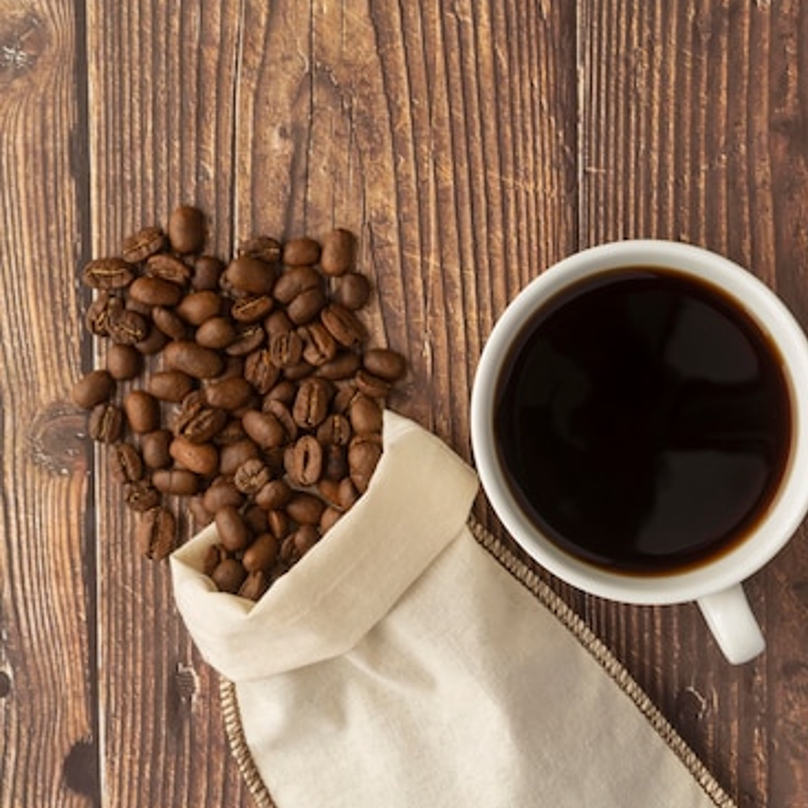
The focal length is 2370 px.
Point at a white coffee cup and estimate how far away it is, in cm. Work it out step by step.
Pixel: (789, 487)
Edge pixels: (595, 249), (749, 659)
Size in pixels = sqrt((749 - 595)^2 + (659 - 249)^2) = 438 px
Physical size ≈ 10.5 cm
Distance = focal length * physical size / size in pixels = 2370 * 10.5 / 438 = 56.8 cm
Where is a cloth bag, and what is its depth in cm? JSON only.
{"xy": [441, 743], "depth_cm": 61.5}
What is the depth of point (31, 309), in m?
0.627
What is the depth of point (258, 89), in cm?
62.4
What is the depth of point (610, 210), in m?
0.620
